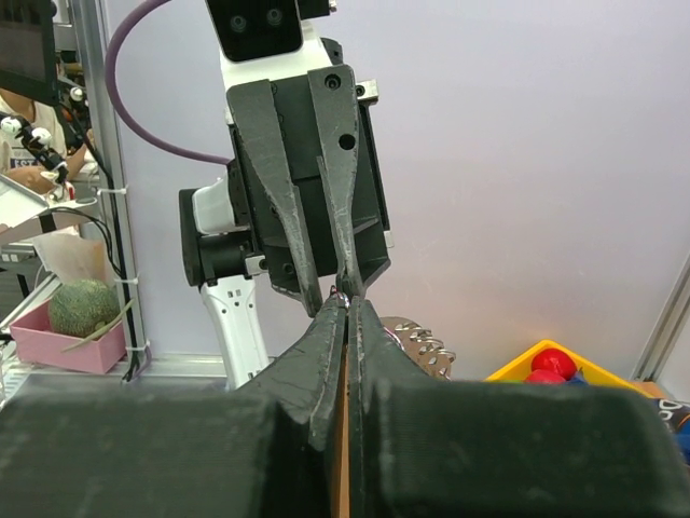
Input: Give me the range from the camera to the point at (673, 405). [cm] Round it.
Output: About 72 centimetres from the camera.
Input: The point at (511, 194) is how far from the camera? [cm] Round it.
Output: The point at (511, 194) sits about 77 centimetres away.
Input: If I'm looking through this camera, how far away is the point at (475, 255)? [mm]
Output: 822 millimetres, roughly.
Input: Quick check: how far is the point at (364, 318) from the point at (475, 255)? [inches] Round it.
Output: 29 inches
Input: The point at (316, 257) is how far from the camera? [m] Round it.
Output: 0.22 metres, roughly.
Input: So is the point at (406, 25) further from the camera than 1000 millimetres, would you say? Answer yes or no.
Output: No
